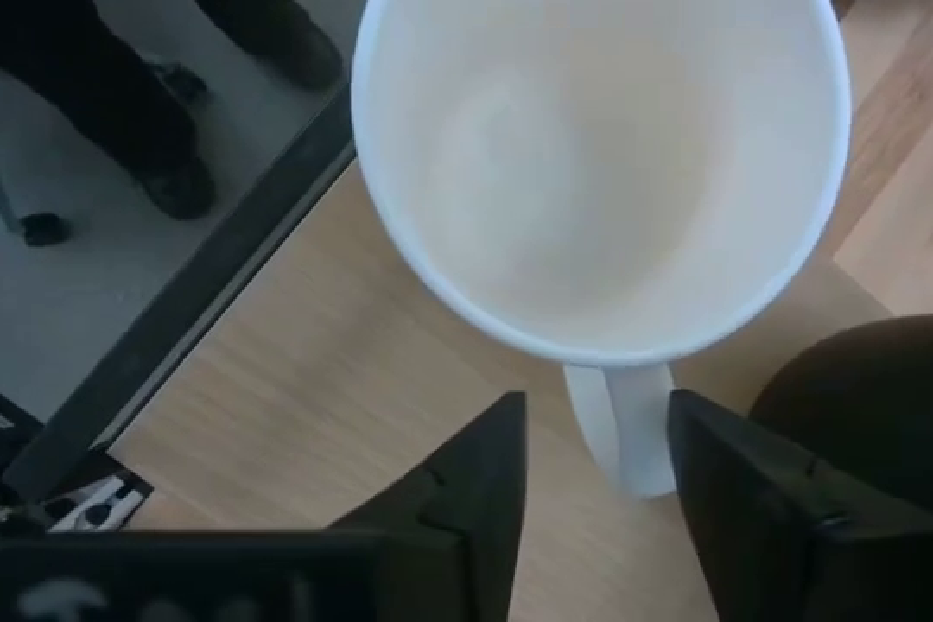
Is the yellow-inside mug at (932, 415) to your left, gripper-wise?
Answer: No
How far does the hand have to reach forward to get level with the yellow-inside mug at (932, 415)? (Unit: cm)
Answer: Roughly 0.6 centimeters.
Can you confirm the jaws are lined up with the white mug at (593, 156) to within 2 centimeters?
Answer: No
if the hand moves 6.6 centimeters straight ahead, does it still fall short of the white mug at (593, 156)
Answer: No
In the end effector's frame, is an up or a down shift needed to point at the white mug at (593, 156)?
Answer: Up.
